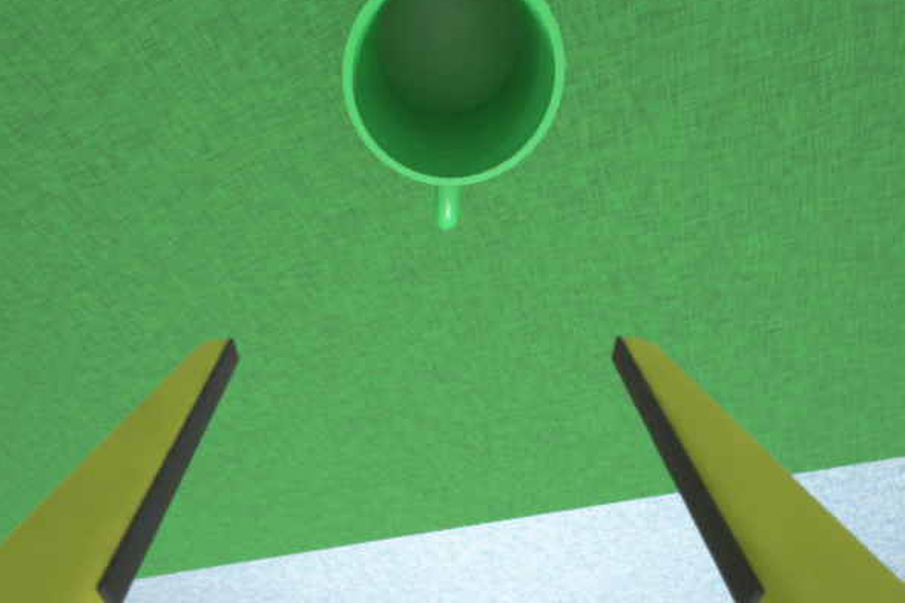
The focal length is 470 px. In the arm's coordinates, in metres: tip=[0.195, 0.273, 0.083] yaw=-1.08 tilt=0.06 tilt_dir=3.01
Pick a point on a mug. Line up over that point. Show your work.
Mug: pixel (453, 72)
Where the gripper would land: (434, 97)
Offset right in the image ≈ 0.009 m
Offset up in the image ≈ 0.012 m
Image right, in the arm's axes = (cos(yaw), sin(yaw)) = (cos(-1.08), sin(-1.08)) = (0.471, -0.882)
Image up, in the arm's axes = (-sin(yaw), cos(yaw)) = (0.882, 0.471)
Move = offset right × image right + offset up × image up = 0.009 × (0.471, -0.882) + 0.012 × (0.882, 0.471) = (0.015, -0.002) m
Target = tip + move = (0.195, 0.273) + (0.015, -0.002) = (0.210, 0.271) m
Distance to move = √(0.015² + (-0.002)²) = 0.015 m
Lined up before moving (within 0.02 m)? 0.015 < 0.02, so yes
